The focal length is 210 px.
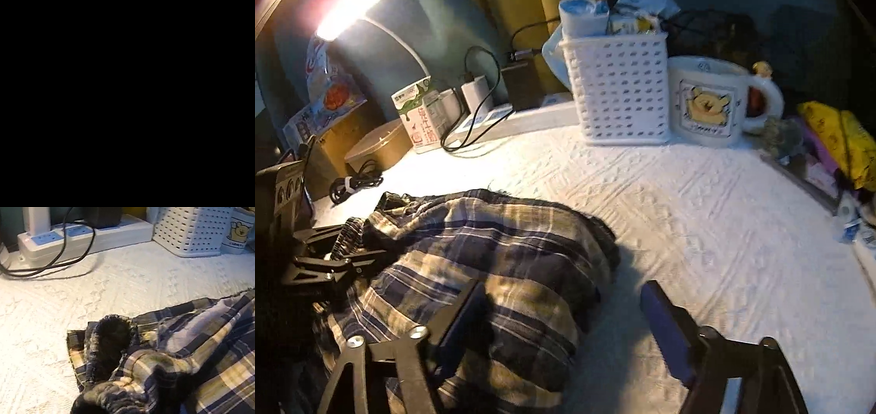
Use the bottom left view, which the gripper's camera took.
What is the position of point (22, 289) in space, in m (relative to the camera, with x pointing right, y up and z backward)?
(-0.106, 0.025, -0.195)

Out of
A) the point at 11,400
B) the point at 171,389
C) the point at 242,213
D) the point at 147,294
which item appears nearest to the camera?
the point at 171,389

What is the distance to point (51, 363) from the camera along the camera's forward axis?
0.138 meters

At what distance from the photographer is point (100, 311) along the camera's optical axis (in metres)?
0.184

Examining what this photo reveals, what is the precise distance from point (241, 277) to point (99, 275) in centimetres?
19.9

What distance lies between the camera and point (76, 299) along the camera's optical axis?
0.630 feet

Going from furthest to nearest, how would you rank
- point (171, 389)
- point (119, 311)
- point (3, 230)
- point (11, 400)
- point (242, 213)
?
1. point (242, 213)
2. point (3, 230)
3. point (119, 311)
4. point (11, 400)
5. point (171, 389)

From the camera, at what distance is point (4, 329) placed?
15.4 centimetres

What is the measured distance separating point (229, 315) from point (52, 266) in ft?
0.554

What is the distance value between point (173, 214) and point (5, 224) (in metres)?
0.226

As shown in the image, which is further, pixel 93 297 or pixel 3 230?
pixel 3 230

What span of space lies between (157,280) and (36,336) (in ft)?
0.460

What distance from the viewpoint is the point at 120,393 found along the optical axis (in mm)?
72

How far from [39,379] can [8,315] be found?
0.246 ft

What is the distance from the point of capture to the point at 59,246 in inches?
8.87

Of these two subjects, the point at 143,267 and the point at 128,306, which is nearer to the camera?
the point at 128,306

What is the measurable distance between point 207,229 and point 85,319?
0.214 m

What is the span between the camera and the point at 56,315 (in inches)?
6.84

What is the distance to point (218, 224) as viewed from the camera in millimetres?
271

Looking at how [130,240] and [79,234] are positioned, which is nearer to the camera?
[79,234]

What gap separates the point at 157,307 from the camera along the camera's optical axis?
19.7 centimetres

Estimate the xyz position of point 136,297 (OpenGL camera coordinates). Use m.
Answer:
(0.009, 0.012, -0.204)

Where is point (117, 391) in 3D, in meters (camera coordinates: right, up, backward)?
(-0.004, -0.029, -0.073)
